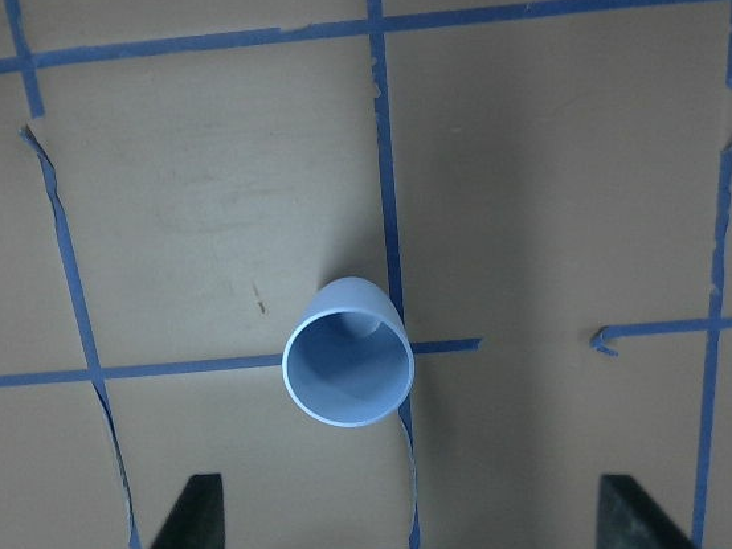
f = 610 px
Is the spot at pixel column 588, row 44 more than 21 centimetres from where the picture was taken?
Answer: yes
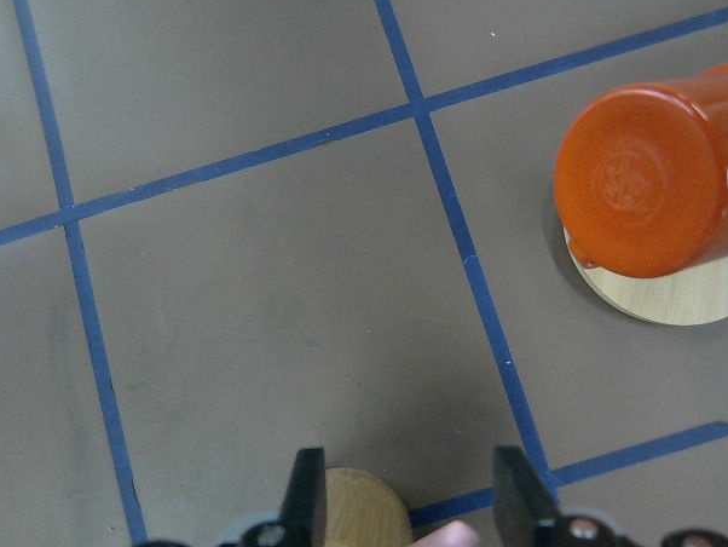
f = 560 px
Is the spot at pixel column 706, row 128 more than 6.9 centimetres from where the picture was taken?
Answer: yes
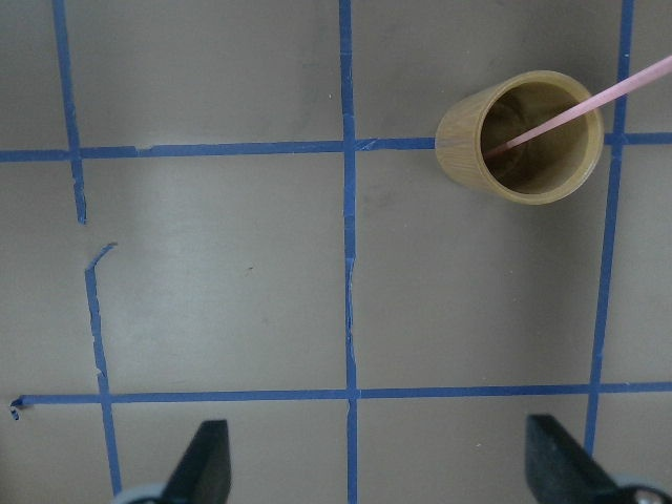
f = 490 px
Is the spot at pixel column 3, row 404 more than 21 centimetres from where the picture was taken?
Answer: yes
